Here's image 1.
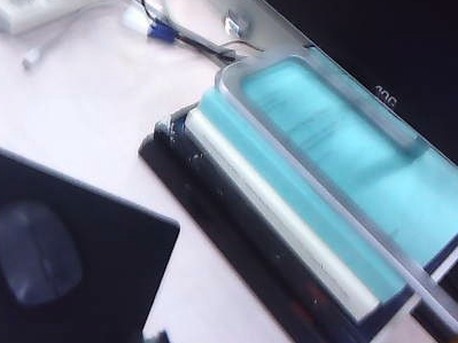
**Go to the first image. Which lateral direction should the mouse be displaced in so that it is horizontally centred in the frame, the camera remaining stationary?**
Right.

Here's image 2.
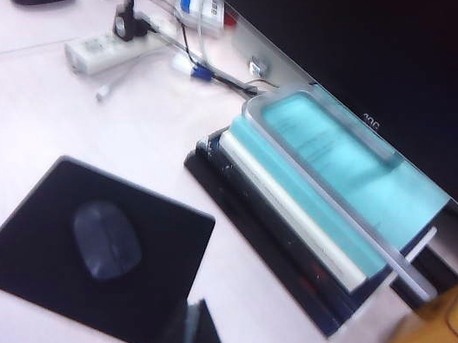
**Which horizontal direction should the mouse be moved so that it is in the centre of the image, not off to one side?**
Right.

